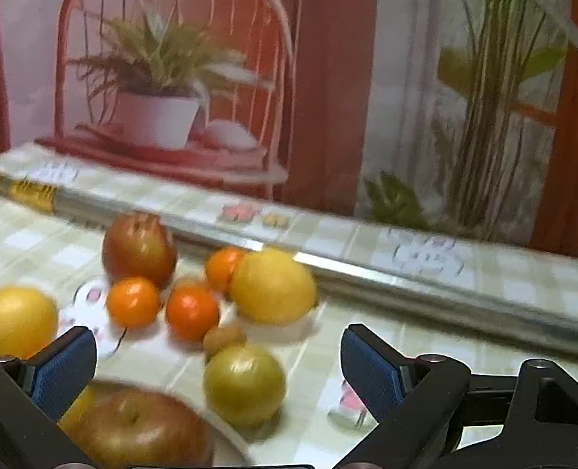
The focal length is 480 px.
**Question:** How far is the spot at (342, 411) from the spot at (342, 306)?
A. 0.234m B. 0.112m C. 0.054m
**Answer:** B

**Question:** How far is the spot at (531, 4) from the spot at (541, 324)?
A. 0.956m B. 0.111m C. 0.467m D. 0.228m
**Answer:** C

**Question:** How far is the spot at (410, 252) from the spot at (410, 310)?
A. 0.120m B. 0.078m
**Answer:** A

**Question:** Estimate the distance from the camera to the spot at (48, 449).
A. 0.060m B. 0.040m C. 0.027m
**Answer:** A

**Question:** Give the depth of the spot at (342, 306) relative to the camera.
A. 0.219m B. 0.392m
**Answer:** B

